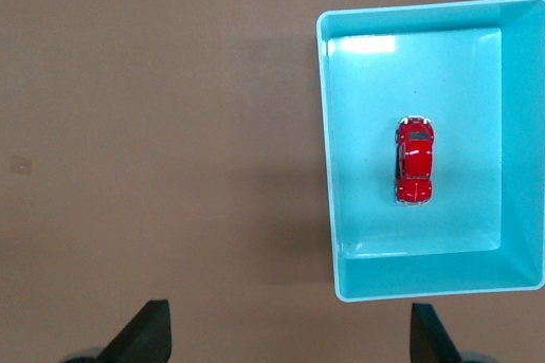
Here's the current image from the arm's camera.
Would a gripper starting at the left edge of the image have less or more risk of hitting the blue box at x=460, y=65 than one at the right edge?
Less.
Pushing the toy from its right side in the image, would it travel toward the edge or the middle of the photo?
The middle.
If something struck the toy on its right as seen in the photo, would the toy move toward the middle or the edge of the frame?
The middle.
